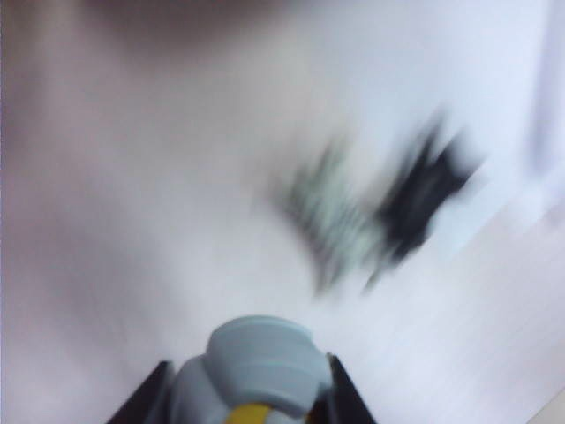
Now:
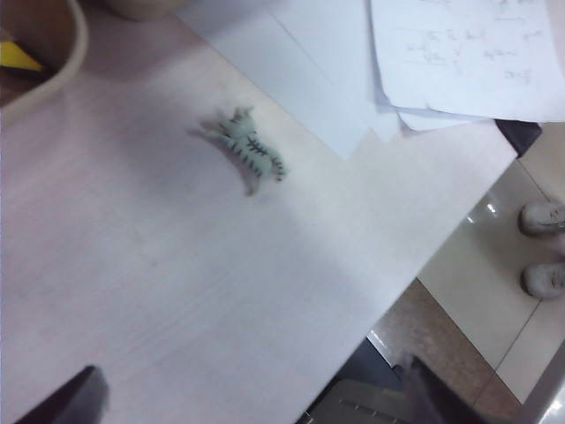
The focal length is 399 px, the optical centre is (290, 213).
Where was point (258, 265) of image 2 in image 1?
hidden
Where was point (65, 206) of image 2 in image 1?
[18, 275]
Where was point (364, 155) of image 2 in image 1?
[495, 247]
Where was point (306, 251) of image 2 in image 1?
[379, 387]
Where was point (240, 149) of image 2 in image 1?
[318, 222]
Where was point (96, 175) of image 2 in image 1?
[80, 228]
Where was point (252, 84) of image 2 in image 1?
[358, 111]
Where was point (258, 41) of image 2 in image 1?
[382, 40]
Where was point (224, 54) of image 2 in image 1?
[326, 54]
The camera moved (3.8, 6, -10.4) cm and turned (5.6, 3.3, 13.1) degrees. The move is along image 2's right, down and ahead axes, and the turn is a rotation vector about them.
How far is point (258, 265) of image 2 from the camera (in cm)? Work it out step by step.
In image 1: hidden, so can't triangulate
Depth ≈ 26.8 cm
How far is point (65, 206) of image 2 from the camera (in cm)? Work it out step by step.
In image 1: (18, 275)
Lens distortion: small
With the camera's turn undone = (18, 275) rotated by (-5.6, -3.3, -13.1) degrees = (2, 387)
Disparity in y = 387 - 206 = 181 px
Pixels from centre = 387 - 213 = 174 px
Depth = (focal length * move down - pixels from centre * move ahead) / disparity = (399 * 6 - 174 * (-10.4)) / 181 = (2394 - (-1809.6)) / 181 = 4203.6 / 181 = 23.2 cm
